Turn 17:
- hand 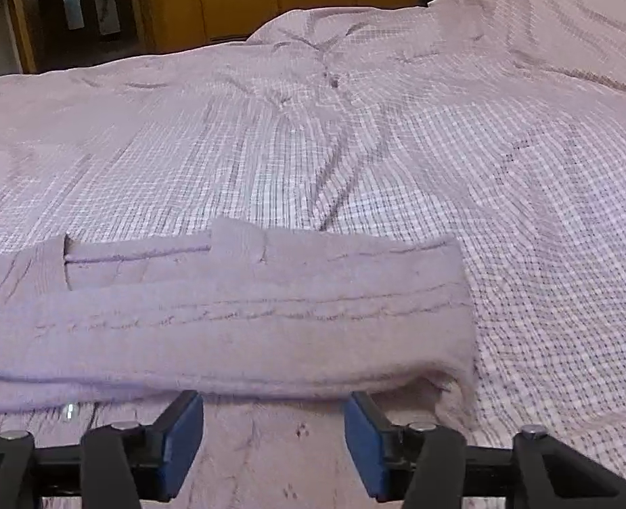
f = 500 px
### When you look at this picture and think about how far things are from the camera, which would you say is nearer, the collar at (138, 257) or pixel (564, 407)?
Pixel (564, 407).

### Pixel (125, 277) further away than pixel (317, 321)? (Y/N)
Y.

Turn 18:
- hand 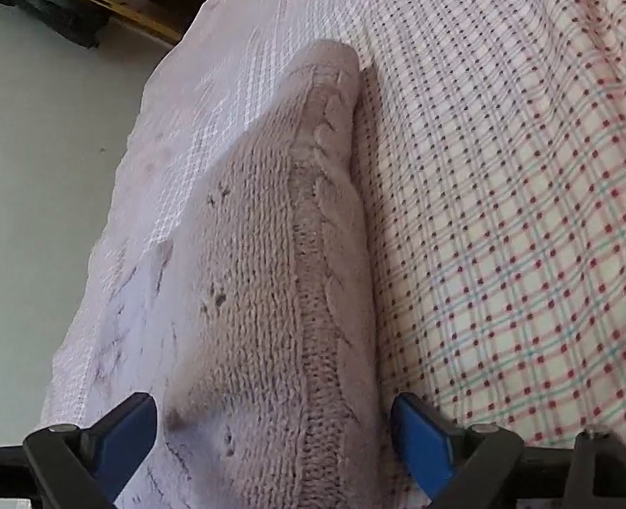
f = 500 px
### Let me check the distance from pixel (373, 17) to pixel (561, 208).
About 21.1 centimeters.

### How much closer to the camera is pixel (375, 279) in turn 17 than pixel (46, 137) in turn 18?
189.7 centimeters.

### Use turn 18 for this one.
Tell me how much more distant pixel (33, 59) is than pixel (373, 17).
About 225.5 centimeters.

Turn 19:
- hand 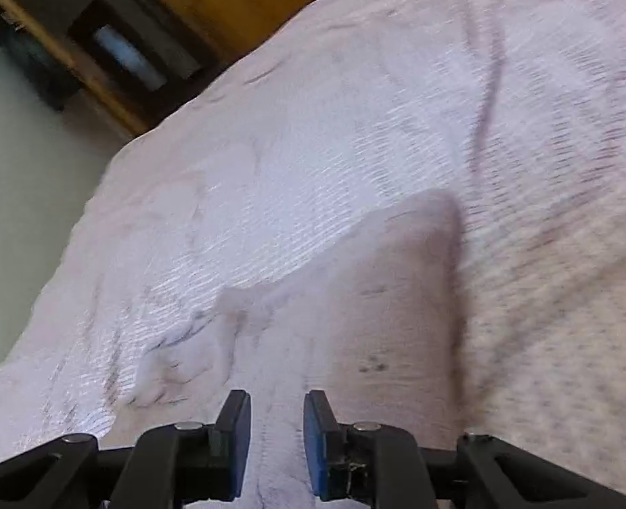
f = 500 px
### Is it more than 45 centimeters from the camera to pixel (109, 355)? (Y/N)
Y.

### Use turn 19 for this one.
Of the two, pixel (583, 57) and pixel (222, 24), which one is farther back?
Pixel (222, 24).

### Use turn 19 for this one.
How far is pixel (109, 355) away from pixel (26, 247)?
About 210.5 centimeters.

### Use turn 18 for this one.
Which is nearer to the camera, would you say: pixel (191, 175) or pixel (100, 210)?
Pixel (191, 175).

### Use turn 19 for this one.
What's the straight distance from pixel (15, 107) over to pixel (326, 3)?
About 242.3 centimeters.

